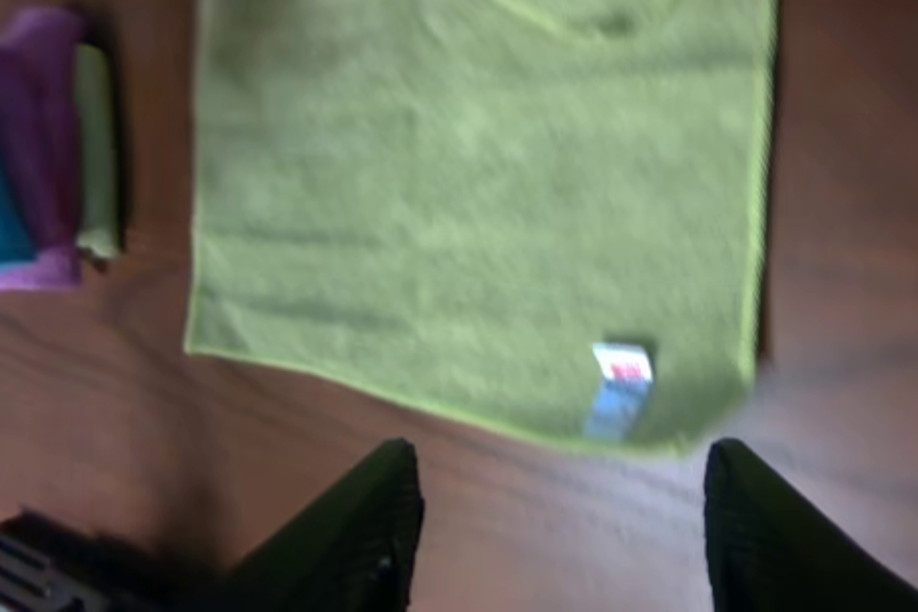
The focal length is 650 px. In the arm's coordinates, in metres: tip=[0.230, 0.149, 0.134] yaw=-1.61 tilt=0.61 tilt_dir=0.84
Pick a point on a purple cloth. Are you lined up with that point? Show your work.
Purple cloth: at (22, 66)
Going straight down, the gripper lands at: (756, 332)
Error right in the picture ≈ -0.407 m
Error up in the picture ≈ 0.122 m
Picture right, in the arm's axes = (cos(yaw), sin(yaw)) = (cos(-1.61), sin(-1.61)) = (-0.039, -0.999)
Picture up, in the arm's axes = (-sin(yaw), cos(yaw)) = (0.999, -0.039)
Move = error right · picture right + error up · picture up = -0.407 · (-0.039, -0.999) + 0.122 · (0.999, -0.039) = (0.138, 0.402) m
Target = tip + move = (0.230, 0.149) + (0.138, 0.402) = (0.368, 0.551) m
Length of the move = √(0.138² + 0.402²) = 0.425 m
Lined up (within 0.02 m)? 0.425 ≥ 0.02, so no
